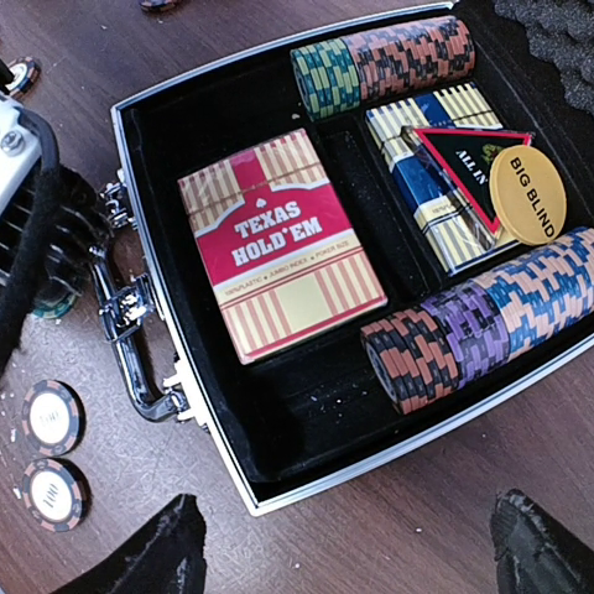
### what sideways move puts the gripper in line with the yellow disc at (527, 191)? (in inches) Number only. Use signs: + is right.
+3.2

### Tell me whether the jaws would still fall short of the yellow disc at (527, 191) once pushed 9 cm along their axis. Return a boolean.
True

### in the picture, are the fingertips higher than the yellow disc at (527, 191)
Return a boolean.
False

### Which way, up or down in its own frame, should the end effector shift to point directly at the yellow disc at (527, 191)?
up

